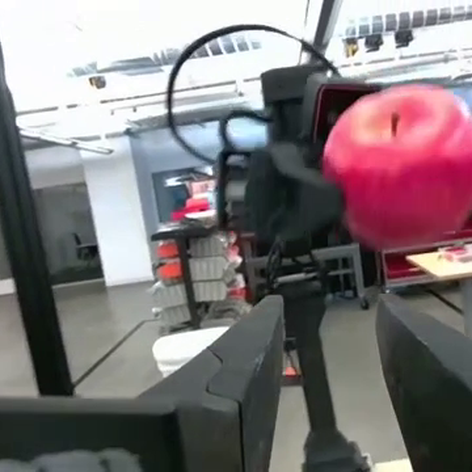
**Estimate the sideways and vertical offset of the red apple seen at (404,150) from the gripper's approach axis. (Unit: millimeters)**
Right by 44 mm, up by 25 mm.

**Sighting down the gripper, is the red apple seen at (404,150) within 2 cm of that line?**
Nope.

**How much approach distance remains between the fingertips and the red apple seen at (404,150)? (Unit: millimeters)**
104 mm.

